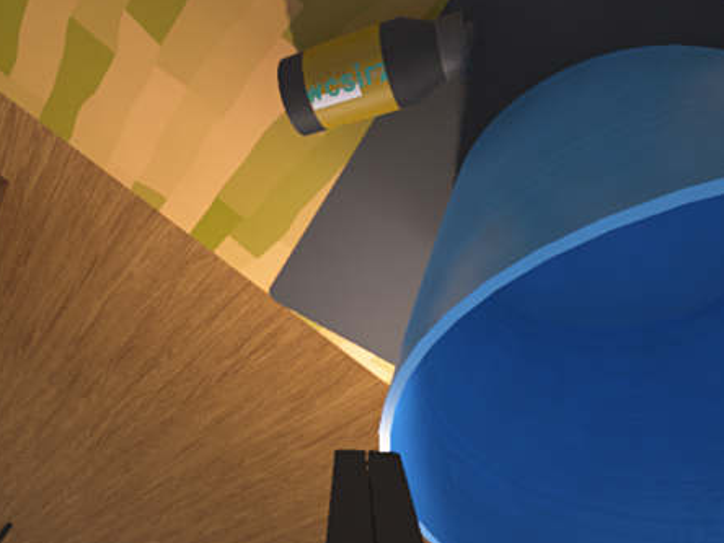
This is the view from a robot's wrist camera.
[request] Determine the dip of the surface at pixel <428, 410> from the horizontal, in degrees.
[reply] roughly 82 degrees
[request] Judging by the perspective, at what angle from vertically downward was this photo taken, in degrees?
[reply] roughly 38 degrees
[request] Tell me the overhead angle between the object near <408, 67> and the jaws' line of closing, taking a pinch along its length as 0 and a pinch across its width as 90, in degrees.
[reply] roughly 22 degrees
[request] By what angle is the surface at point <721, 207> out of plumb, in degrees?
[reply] roughly 90 degrees
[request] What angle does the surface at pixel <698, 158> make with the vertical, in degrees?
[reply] roughly 7 degrees
